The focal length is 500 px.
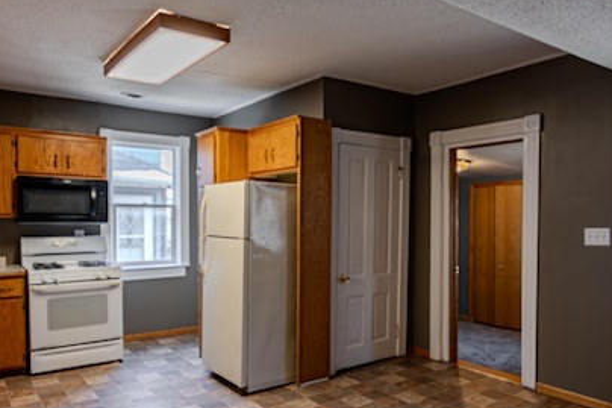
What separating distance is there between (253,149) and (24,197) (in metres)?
2.12

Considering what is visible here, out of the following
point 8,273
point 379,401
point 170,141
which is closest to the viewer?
point 379,401

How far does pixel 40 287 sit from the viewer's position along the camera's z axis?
429cm

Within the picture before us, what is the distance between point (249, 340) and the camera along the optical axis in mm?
3802

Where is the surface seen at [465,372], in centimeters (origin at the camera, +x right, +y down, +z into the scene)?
(141, 149, 427)

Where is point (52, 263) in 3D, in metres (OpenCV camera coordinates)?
(-2.50, 0.59, 4.90)

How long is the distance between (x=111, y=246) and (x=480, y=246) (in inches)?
183

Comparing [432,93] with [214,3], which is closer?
[214,3]

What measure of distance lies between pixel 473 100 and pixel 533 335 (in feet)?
6.68

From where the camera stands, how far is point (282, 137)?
4175 mm

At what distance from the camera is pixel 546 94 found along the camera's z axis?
383 cm

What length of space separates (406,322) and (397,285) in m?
0.39

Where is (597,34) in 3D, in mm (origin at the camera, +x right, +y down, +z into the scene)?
(1517, -876, 2603)

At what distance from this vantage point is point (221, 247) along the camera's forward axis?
4.09 m

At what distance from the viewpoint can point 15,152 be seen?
4.65m

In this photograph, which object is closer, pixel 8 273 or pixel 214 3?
pixel 214 3

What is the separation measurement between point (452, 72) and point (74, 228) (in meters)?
3.96

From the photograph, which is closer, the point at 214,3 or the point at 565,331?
the point at 214,3

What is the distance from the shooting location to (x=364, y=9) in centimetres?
298

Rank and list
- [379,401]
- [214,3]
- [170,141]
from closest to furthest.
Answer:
[214,3] < [379,401] < [170,141]

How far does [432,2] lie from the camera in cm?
285

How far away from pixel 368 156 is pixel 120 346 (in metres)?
2.92

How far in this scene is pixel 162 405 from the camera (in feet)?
11.7
